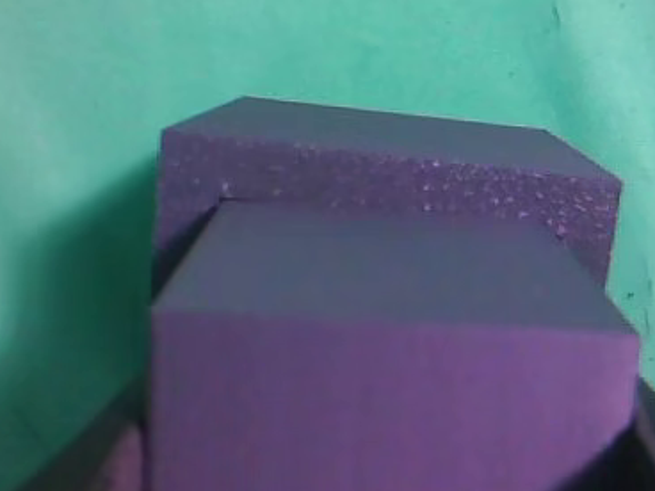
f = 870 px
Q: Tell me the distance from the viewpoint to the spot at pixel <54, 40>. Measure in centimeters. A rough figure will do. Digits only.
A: 23
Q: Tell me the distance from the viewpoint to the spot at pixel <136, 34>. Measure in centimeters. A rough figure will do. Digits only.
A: 23
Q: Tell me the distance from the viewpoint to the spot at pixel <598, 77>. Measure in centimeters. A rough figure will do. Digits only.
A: 22
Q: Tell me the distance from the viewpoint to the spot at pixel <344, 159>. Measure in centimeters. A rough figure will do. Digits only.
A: 15
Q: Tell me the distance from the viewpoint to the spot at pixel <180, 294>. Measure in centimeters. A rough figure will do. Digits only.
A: 10
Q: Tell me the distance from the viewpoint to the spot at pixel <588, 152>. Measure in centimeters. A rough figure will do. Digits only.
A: 22
